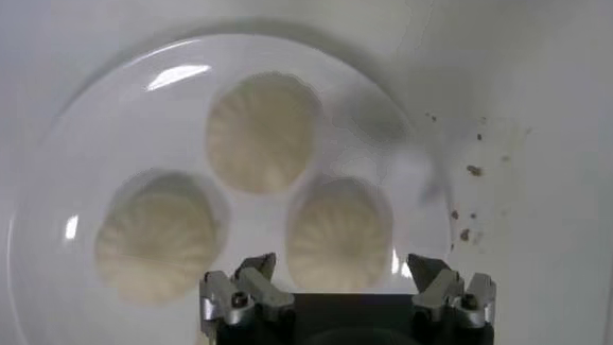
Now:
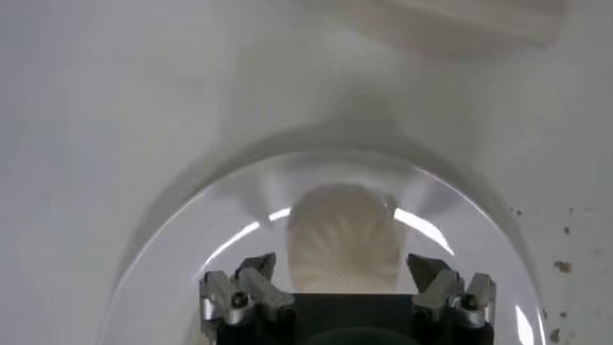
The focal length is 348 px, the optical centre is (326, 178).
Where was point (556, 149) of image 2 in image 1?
[471, 59]
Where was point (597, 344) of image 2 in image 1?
[504, 244]
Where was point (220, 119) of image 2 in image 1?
[149, 12]
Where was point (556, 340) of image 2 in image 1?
[465, 238]
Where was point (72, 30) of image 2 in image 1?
out of view
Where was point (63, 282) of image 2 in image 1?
out of view
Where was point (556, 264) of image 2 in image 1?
[468, 168]
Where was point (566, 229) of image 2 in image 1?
[479, 136]
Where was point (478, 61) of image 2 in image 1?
out of view
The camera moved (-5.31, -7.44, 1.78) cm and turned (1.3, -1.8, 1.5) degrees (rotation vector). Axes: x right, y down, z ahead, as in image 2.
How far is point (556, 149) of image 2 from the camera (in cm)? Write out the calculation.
Same point in image 1: (471, 59)
Lens distortion: small
With the camera's turn undone = (471, 59) rotated by (-1.3, 1.8, -1.5) degrees = (480, 62)
Disparity in y = 62 - 149 = -87 px
Pixels from centre = 62 - 178 = -116 px
Depth = (focal length * move down - pixels from centre * move ahead) / disparity = (348 * (-7.44) - (-116) * 1.78) / (-87) = (-2589.12 - (-206.48)) / (-87) = -2382.64 / (-87) = 27.4 cm
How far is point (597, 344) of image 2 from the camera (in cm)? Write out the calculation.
Same point in image 1: (504, 244)
Lens distortion: small
With the camera's turn undone = (504, 244) rotated by (-1.3, 1.8, -1.5) degrees = (521, 248)
Disparity in y = 248 - 344 = -96 px
Pixels from centre = 248 - 178 = 70 px
Depth = (focal length * move down - pixels from centre * move ahead) / disparity = (348 * (-7.44) - 70 * 1.78) / (-96) = (-2589.12 - 124.6) / (-96) = -2713.72 / (-96) = 28.3 cm
